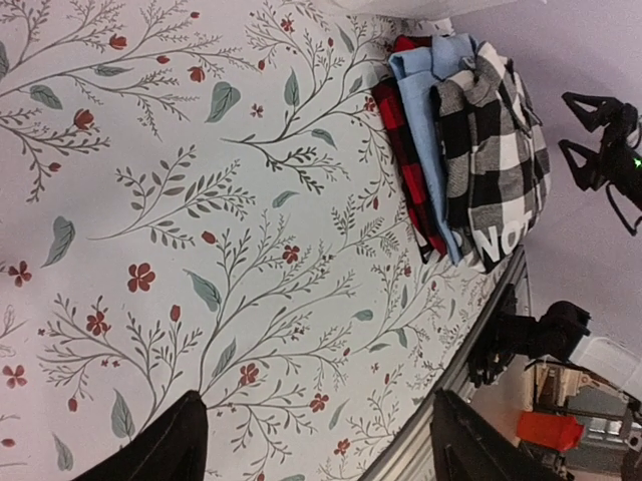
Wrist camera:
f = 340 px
Work out whether, in its camera frame, the gripper shifts up or down to point straight at the shirt at 422,67.
Nudge it up.

What left-right shift would put the TCP in line with the shirt at 422,67?
9.9 cm right, roughly.

I'd like the distance from the camera to the shirt at 422,67.
Its depth is about 29.1 cm.

